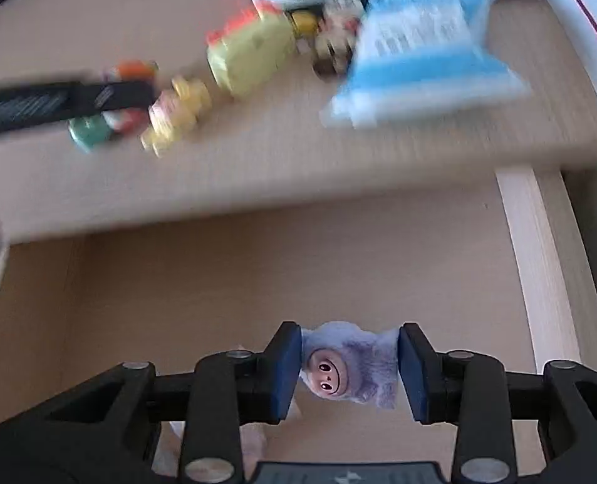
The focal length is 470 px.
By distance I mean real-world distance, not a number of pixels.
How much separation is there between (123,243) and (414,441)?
1.004 ft

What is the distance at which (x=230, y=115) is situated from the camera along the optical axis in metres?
0.274

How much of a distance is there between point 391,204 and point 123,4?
35.6cm

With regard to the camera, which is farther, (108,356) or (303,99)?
(108,356)

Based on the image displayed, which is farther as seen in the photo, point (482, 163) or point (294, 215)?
point (294, 215)

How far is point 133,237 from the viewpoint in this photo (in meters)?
0.418

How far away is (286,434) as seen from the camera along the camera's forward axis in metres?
0.304

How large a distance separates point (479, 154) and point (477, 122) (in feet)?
0.068

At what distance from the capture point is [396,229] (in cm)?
34.6

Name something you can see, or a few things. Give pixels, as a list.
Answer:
- open wooden drawer (529, 252)

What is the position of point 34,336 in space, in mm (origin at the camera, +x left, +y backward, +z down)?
(233, -356, 83)

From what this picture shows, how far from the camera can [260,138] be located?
0.259 metres

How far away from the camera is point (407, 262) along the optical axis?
33.1cm

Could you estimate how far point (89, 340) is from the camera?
37.9 cm

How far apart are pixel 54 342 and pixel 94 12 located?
353 mm

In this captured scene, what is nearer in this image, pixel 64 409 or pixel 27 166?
pixel 64 409

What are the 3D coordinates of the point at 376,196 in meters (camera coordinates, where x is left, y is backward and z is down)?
(-0.061, -0.364, -0.036)

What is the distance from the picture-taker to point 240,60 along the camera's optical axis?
265mm
